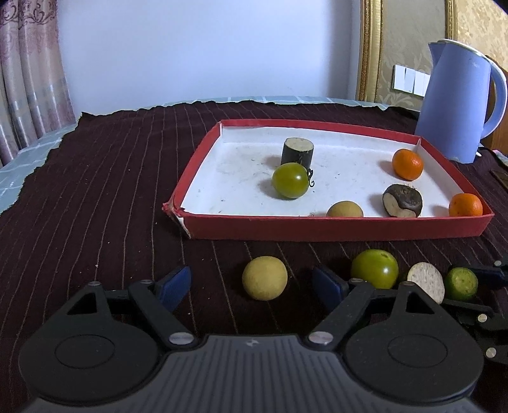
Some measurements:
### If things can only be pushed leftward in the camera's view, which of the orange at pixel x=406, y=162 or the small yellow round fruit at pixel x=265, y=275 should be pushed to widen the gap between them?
the small yellow round fruit

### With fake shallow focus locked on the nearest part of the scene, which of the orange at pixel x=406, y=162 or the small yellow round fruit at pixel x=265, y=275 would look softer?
the orange

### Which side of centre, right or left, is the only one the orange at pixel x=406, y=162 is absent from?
left

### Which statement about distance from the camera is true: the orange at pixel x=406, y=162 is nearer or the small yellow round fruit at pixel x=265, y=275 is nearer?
the small yellow round fruit is nearer

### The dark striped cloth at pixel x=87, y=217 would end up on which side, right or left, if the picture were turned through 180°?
right

